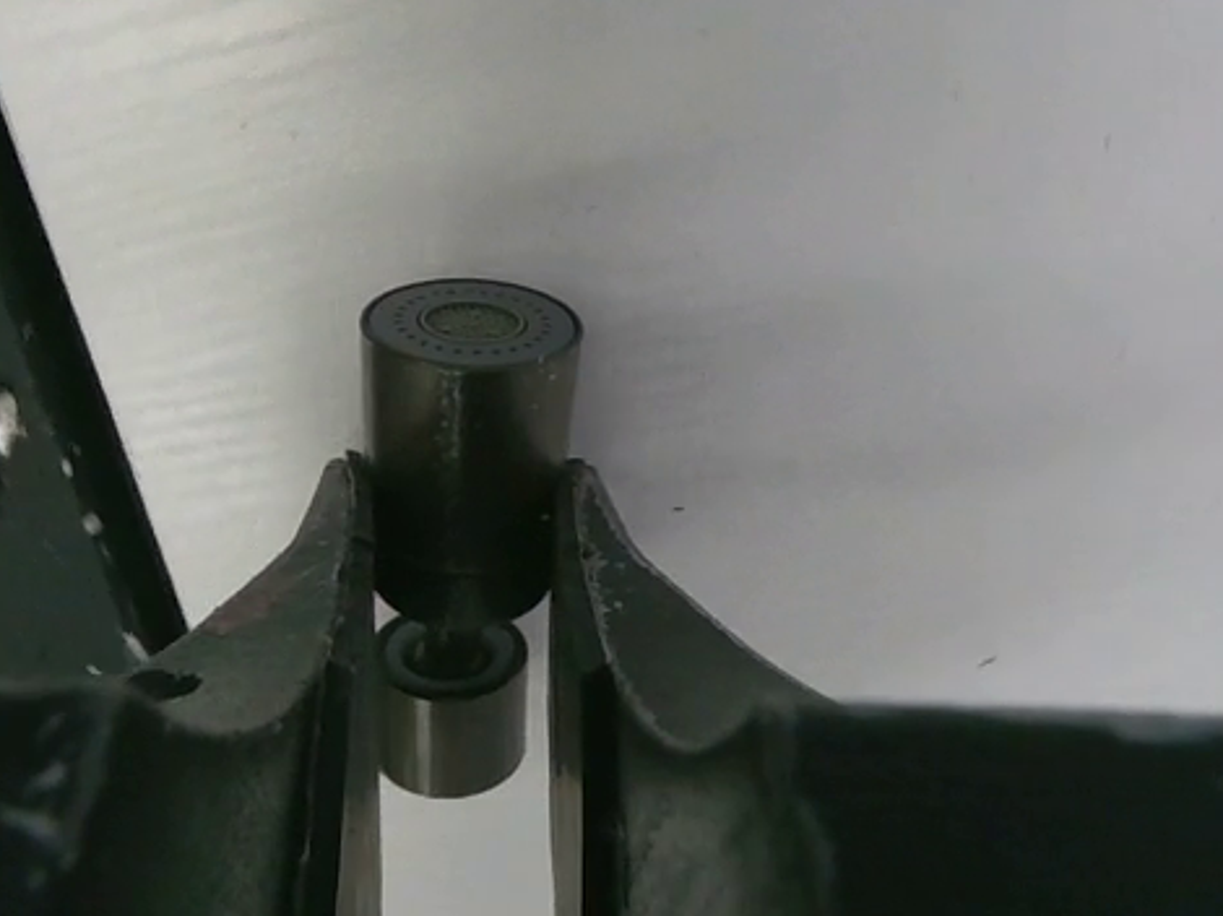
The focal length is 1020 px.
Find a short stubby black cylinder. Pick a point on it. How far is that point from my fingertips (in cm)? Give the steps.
Where the fingertips would meet: at (481, 488), depth ≈ 14.9 cm
Short stubby black cylinder: at (469, 360), depth ≈ 12.0 cm
Forward = object depth − fingertip depth = 12.0 − 14.9 = -2.9 cm
Right of the fingertips ≈ -0.1 cm
Down from the fingertips ≈ -1.9 cm
Total distance = √(forward² + right² + down²) = √((-2.9)² + (-0.1)² + (-1.9)²) = 3.5 cm
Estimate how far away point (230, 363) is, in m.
0.148
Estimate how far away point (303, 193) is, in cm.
14.1
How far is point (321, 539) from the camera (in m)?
0.109
